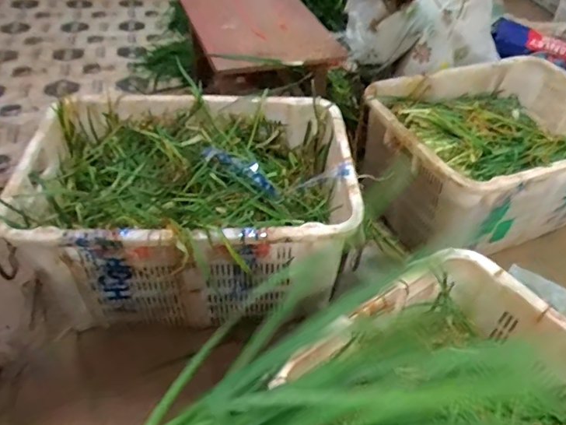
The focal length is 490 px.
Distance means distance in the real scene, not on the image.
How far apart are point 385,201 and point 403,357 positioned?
1.571 feet

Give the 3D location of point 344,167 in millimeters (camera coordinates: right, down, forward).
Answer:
(139, -102, 1098)

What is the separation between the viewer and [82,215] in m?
1.066

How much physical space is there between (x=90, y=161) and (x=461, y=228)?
3.246ft

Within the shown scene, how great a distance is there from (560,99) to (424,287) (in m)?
1.093

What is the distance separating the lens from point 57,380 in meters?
1.141

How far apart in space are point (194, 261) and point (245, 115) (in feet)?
1.687

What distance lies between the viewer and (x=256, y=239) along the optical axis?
941mm

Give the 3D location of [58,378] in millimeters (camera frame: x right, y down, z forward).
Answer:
(-509, 378, 1144)

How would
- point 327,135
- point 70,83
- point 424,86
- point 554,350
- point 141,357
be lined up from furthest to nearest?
point 70,83, point 424,86, point 327,135, point 141,357, point 554,350

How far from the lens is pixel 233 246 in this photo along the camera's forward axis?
94.7 cm

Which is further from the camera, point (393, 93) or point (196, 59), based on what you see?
point (196, 59)

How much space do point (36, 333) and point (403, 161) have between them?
101.1cm

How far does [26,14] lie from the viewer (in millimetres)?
2455

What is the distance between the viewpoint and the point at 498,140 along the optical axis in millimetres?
1296

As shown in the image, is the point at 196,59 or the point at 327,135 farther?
the point at 196,59

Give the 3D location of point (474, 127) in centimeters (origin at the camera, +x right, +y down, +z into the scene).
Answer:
(53.1, -23.6, 131.7)

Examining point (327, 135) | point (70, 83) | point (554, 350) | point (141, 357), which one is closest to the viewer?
point (554, 350)

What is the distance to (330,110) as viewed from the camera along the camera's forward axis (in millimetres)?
1249

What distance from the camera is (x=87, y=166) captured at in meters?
1.316

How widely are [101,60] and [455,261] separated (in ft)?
7.084

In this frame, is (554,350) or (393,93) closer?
(554,350)

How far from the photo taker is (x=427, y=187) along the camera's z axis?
1.193m
